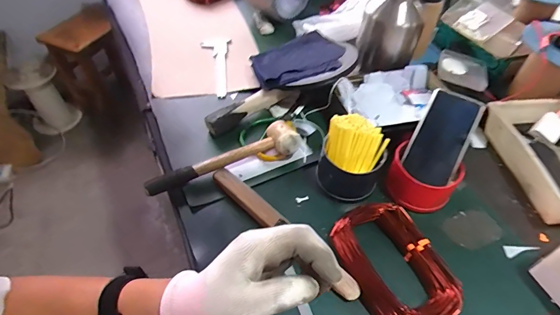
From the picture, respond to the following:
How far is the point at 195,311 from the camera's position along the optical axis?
0.952ft

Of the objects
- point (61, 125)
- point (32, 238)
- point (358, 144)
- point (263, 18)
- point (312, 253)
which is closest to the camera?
point (312, 253)

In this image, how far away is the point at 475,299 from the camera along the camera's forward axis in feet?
1.597

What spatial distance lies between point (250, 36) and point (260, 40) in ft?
0.185

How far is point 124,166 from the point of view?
4.772ft

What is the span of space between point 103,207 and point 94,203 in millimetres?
41

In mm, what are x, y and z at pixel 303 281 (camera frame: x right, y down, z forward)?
(18, 97, 275)

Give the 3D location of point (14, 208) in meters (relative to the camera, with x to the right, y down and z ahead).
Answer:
(-1.067, 0.205, 1.419)

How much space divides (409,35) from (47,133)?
5.738 feet

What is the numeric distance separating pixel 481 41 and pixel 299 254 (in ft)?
2.468

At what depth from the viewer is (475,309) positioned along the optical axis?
0.477m

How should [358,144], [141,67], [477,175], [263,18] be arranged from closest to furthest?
[358,144]
[477,175]
[141,67]
[263,18]

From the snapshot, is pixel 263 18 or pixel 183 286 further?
pixel 263 18

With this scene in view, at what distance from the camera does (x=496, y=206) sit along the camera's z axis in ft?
1.922

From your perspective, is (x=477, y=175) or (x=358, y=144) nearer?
(x=358, y=144)

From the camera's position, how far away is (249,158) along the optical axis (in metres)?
0.604

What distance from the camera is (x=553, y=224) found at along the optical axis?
56.4 centimetres

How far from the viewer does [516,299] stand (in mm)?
483

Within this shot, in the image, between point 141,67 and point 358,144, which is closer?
point 358,144

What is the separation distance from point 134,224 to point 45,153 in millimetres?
757

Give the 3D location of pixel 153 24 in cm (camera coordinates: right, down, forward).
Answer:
(-36.2, -38.1, 101.1)

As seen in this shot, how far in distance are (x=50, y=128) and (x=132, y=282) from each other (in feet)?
5.642

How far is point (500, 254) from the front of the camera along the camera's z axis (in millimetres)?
528
